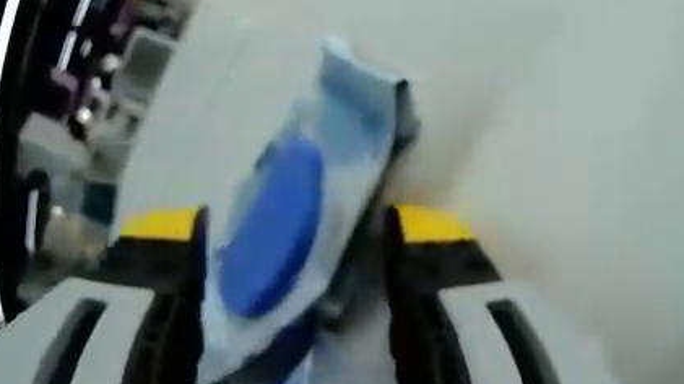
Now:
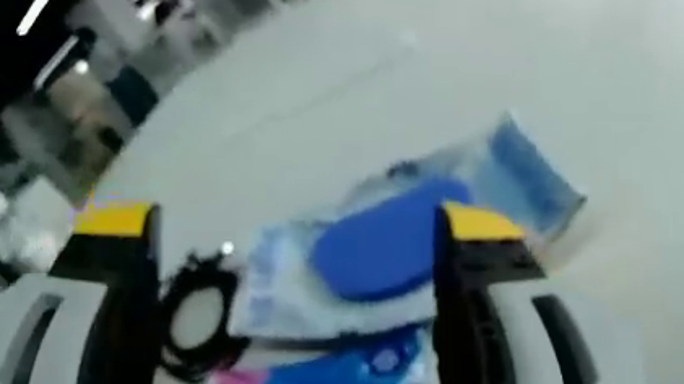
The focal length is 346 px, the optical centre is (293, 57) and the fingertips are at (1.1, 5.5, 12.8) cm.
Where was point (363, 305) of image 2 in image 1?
[258, 319]
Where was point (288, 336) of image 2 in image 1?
[222, 374]
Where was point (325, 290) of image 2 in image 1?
[236, 315]
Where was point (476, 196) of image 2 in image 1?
[326, 156]
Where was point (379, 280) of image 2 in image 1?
[261, 285]
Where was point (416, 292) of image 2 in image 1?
[292, 290]
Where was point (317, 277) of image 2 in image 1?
[224, 304]
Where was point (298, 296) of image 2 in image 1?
[222, 331]
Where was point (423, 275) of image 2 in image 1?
[291, 268]
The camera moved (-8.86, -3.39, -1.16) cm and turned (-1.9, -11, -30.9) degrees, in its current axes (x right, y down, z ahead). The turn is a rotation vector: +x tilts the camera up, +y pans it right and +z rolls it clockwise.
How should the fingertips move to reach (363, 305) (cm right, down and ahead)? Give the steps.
Match in image 1: (258, 319)
Lens distortion: too large to triangulate
Depth by eye ≈ 15.6 cm
Right of the camera ≈ 3.9 cm
Down from the camera ≈ 13.9 cm
Offset = (right, down, depth) - fingertips = (3.9, 13.9, 15.6) - (1.1, 5.5, 12.8) = (2.8, 8.4, 2.8) cm
Between the fingers? no
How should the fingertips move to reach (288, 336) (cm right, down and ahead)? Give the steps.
Match in image 1: (222, 374)
Lens distortion: too large to triangulate
Depth by eye ≈ 15.5 cm
Right of the camera ≈ -0.3 cm
Down from the camera ≈ 16.3 cm
Offset = (right, down, depth) - fingertips = (-0.3, 16.3, 15.5) - (1.1, 5.5, 12.8) = (-1.4, 10.8, 2.7) cm
Between the fingers? no
